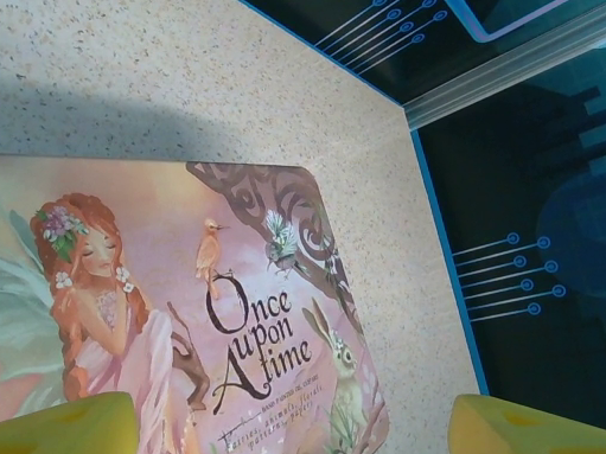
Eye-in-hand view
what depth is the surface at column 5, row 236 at 141 millimetres.
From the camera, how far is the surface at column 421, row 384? 527 millimetres.
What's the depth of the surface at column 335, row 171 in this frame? 517 millimetres.
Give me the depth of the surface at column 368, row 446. 261 millimetres.
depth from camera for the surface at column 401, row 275 574 millimetres.
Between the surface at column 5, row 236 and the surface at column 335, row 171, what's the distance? 403 millimetres.
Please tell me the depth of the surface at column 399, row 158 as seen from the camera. 689 millimetres.
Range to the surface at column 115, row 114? 300 millimetres.
